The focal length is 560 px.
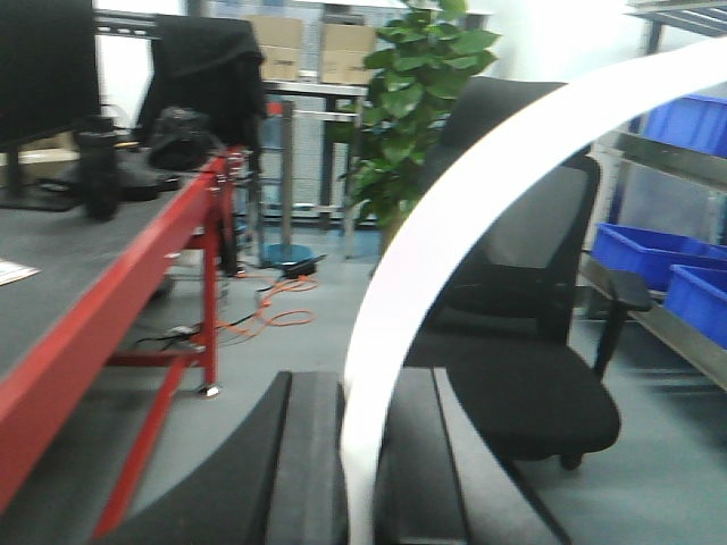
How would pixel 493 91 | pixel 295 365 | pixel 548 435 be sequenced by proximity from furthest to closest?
pixel 295 365, pixel 493 91, pixel 548 435

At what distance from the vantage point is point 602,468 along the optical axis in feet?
5.535

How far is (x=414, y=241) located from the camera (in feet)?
0.287

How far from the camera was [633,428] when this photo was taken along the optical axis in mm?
1871

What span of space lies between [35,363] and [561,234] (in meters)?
1.332

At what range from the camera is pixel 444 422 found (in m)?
0.090

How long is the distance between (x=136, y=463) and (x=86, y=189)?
2.251 feet

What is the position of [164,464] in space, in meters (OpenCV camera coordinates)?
(-0.520, 0.597, 1.550)

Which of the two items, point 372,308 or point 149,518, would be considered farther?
point 372,308

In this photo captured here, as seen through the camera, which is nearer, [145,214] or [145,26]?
[145,214]

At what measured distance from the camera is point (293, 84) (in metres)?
2.758

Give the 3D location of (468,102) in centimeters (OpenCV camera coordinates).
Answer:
(30.1, -38.0, 147.7)

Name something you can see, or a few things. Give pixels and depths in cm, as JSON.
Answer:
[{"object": "white PVC pipe", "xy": [453, 216], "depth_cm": 8.6}]

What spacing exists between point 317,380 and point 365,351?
0.055 ft

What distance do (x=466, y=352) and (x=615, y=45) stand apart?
1.558 metres

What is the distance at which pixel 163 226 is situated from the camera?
1.145 metres

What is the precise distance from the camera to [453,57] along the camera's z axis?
8.775ft

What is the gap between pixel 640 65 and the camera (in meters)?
0.086
